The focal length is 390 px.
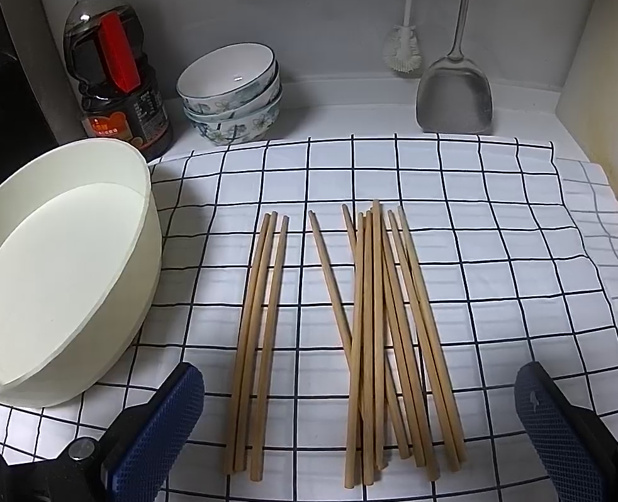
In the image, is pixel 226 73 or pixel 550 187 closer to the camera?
pixel 550 187

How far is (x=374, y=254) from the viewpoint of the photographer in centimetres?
33.4

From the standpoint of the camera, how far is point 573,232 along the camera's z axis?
330 mm

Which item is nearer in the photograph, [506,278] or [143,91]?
[506,278]

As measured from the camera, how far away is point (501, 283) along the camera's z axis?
0.310 meters

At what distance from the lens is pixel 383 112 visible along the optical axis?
48.8 centimetres

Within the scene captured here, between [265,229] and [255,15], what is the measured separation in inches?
10.85

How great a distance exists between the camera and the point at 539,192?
370 millimetres

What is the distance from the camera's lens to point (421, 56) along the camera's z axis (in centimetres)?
44.0

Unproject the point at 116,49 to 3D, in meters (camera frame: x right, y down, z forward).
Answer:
(-0.213, -0.216, 0.340)

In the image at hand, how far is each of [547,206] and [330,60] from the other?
32.4 centimetres

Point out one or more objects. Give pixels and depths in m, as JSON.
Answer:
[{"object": "dark oil bottle", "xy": [115, 72], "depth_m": 0.363}, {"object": "basin", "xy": [43, 273], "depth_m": 0.335}, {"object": "metal spatula", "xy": [455, 92], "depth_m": 0.390}, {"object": "white checked cloth", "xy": [515, 280], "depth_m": 0.309}]

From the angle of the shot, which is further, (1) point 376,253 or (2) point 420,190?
(2) point 420,190

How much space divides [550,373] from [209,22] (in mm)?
529

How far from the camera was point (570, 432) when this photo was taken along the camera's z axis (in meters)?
0.065

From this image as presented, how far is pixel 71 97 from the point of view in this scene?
1.542 feet

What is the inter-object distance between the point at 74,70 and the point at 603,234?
0.617m

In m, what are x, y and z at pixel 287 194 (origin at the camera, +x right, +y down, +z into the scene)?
(-0.023, -0.058, 0.396)
